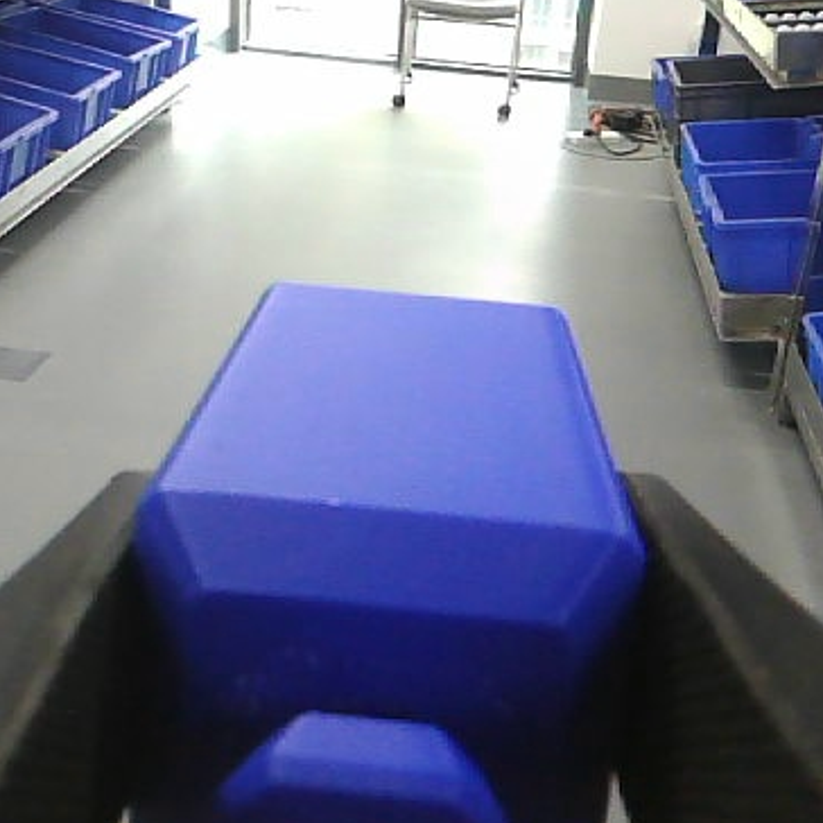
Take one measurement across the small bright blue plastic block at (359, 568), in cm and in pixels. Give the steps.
Actual size: about 4.7 cm
Endpoints: (139, 568), (643, 568)
Size in the image = 643 - 139 = 504 px
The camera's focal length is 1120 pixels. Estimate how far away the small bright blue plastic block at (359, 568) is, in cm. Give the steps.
Distance from the camera = focal length * actual size / size in the image = 1120 * 4.7 / 504 = 10.4 cm
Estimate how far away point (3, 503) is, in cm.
187.5
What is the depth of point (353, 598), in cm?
8.8
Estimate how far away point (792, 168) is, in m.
2.638
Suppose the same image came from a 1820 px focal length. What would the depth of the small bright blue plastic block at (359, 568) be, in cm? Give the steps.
Distance from the camera = focal length * actual size / size in the image = 1820 * 4.7 / 504 = 17.0 cm
